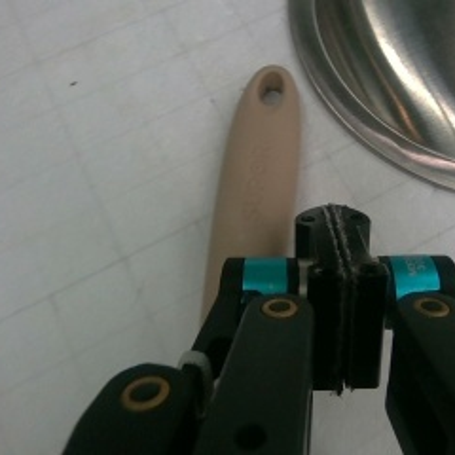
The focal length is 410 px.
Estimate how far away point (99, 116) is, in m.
0.137
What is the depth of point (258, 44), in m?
0.145
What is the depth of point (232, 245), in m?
0.104
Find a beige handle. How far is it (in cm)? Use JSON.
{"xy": [254, 209], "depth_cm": 11.1}
